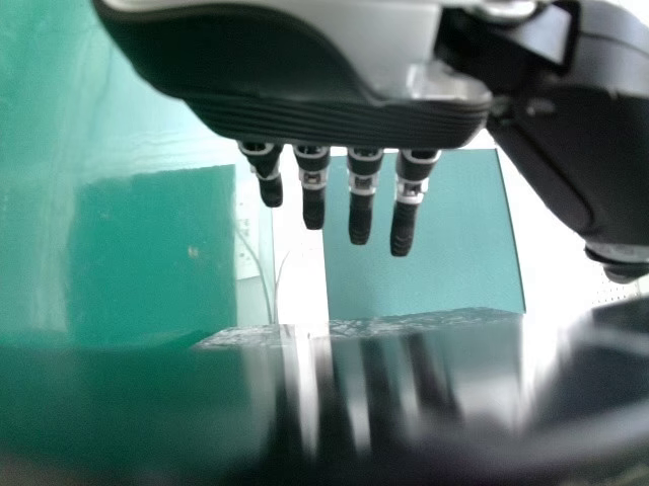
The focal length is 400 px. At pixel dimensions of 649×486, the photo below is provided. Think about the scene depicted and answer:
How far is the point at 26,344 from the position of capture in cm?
15.4

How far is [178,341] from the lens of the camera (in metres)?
0.333

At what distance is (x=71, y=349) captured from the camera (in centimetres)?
18.7
